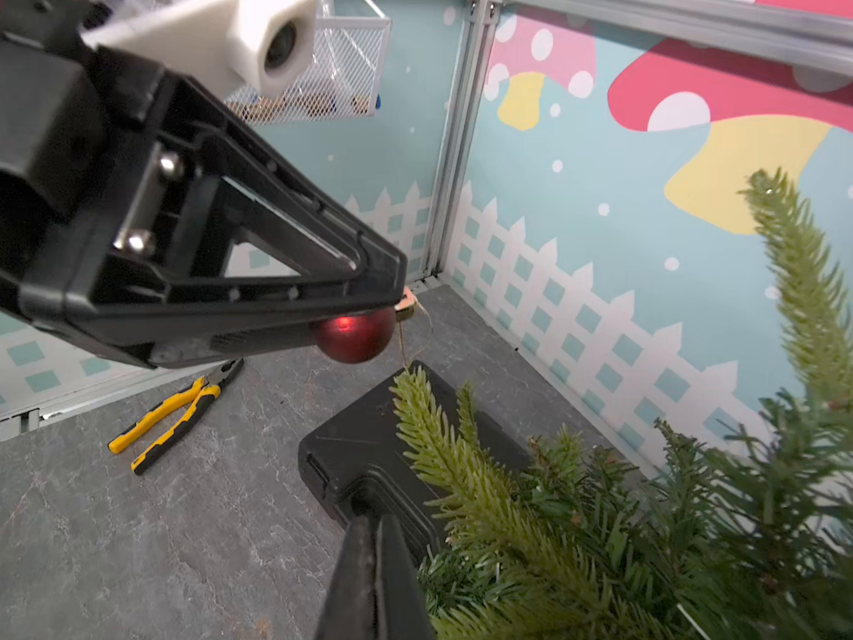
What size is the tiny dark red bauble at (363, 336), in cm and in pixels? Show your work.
Actual span: about 2.4 cm
Endpoints: (317, 345), (392, 331)
Span in pixels = sqrt((392 - 317)^2 + (345 - 331)^2) = 76 px
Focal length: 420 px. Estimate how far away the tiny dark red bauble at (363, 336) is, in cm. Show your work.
Depth = focal length * actual span / span in pixels = 420 * 2.4 / 76 = 13.3 cm
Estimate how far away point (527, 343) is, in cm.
68.1
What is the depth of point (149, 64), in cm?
10.5
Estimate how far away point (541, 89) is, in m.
0.545
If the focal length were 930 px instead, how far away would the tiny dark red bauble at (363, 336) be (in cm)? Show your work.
Depth = focal length * actual span / span in pixels = 930 * 2.4 / 76 = 29.4 cm
